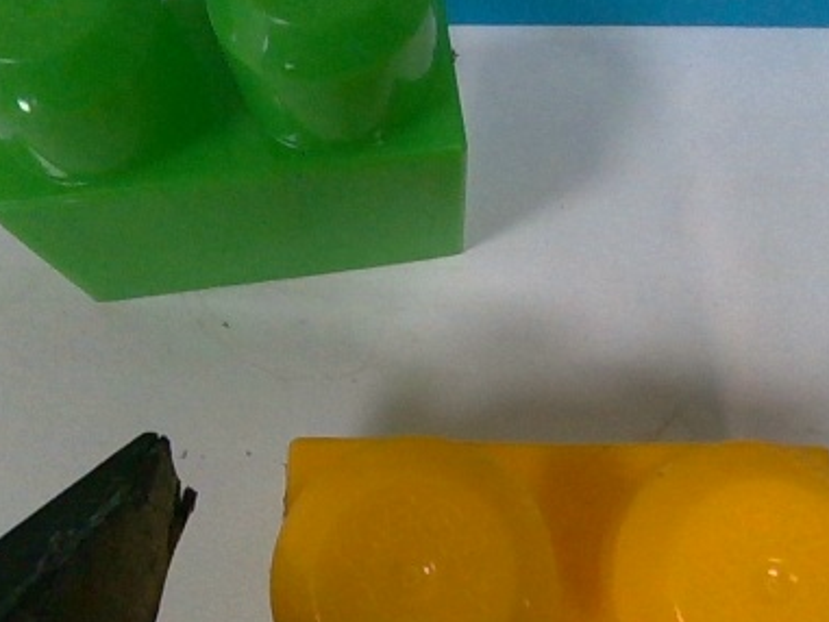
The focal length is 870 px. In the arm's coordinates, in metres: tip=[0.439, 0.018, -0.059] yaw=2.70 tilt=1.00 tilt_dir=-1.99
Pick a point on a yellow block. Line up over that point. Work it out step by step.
Yellow block: pixel (577, 592)
Going straight down, the gripper lands at: (531, 465)
Gap right in the picture ≈ 0.005 m
Gap up in the picture ≈ -0.015 m
Picture right, in the arm's axes = (cos(yaw), sin(yaw)) = (cos(2.70), sin(2.70)) = (-0.904, 0.427)
Picture up, in the arm's axes = (-sin(yaw), cos(yaw)) = (-0.427, -0.904)
Move = gap right · picture right + gap up · picture up = 0.005 · (-0.904, 0.427) + (-0.015) · (-0.427, -0.904) = (0.002, 0.016) m
Goal = tip + move = (0.439, 0.018) + (0.002, 0.016) = (0.441, 0.034) m
Distance to move = √(0.002² + 0.016²) = 0.016 m
Lined up already (within 0.02 m)? 0.016 < 0.02, so yes
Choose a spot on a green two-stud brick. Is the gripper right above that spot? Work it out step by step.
Green two-stud brick: pixel (220, 101)
Going straight down, the gripper lands at: (531, 465)
Gap right in the picture ≈ -0.038 m
Gap up in the picture ≈ 0.044 m
Picture right, in the arm's axes = (cos(yaw), sin(yaw)) = (cos(2.70), sin(2.70)) = (-0.904, 0.427)
Picture up, in the arm's axes = (-sin(yaw), cos(yaw)) = (-0.427, -0.904)
Move = gap right · picture right + gap up · picture up = -0.038 · (-0.904, 0.427) + 0.044 · (-0.427, -0.904) = (0.016, -0.056) m
Goal = tip + move = (0.439, 0.018) + (0.016, -0.056) = (0.455, -0.038) m
Distance to move = √(0.016² + (-0.056)²) = 0.058 m
Lined up (within 0.02 m)? 0.058 ≥ 0.02, so no
